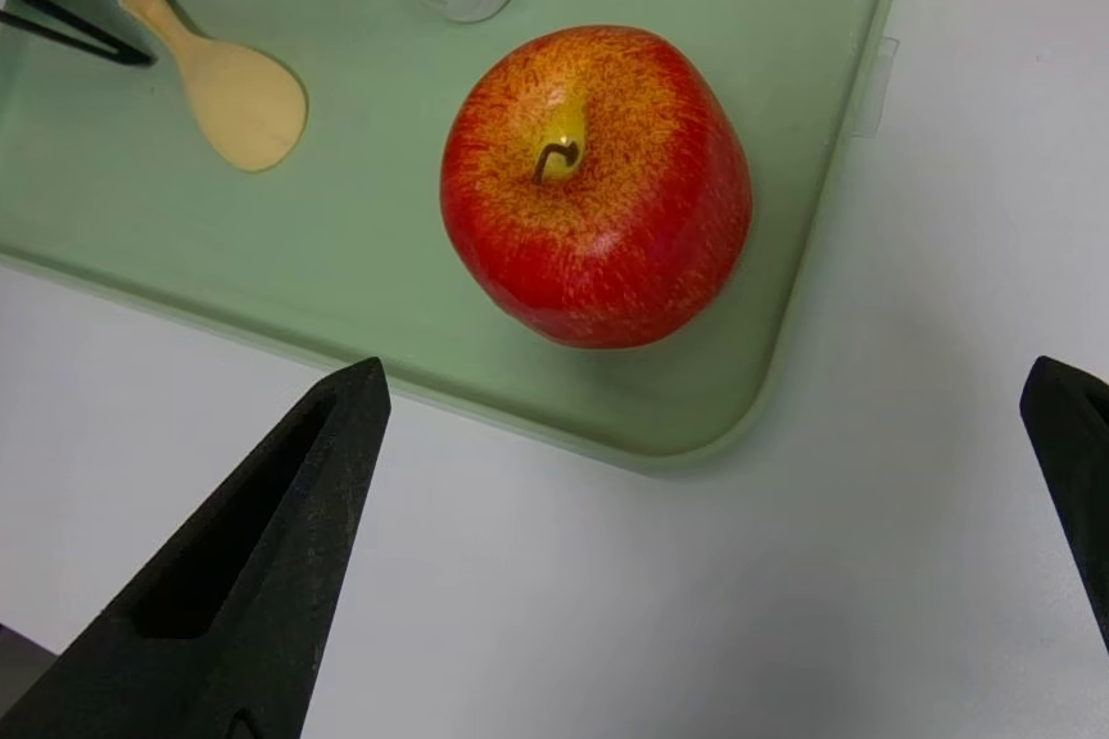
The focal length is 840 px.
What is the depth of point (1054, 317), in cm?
21.8
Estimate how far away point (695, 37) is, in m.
0.261
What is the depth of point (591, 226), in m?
0.186
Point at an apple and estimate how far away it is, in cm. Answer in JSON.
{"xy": [594, 185], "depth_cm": 18.9}
